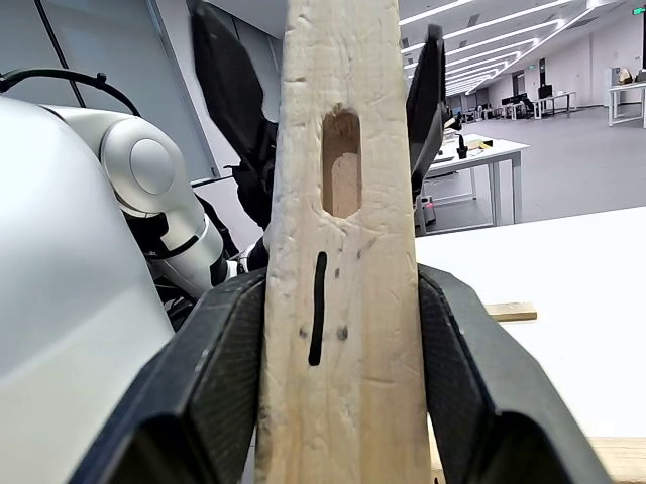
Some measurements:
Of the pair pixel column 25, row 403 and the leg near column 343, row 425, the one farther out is pixel column 25, row 403.
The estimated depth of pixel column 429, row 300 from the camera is 75 mm.
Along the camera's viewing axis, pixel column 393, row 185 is 86 mm out.
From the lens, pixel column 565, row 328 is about 354 mm away.
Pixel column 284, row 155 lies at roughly 91 mm from the camera.
